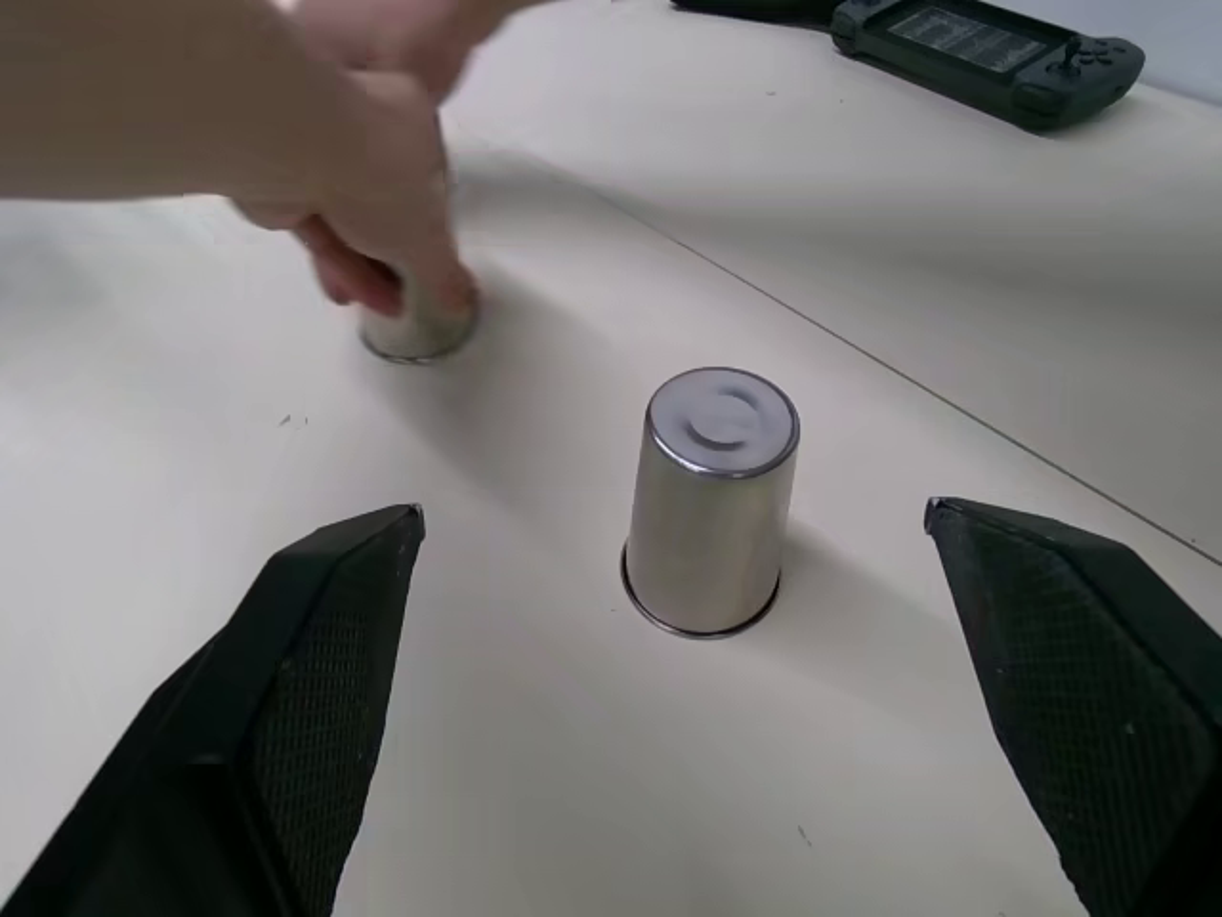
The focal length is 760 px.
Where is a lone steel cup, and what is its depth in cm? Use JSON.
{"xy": [711, 501], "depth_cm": 21.0}
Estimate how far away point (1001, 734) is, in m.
0.084
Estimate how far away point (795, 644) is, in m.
0.245
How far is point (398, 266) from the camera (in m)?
0.285
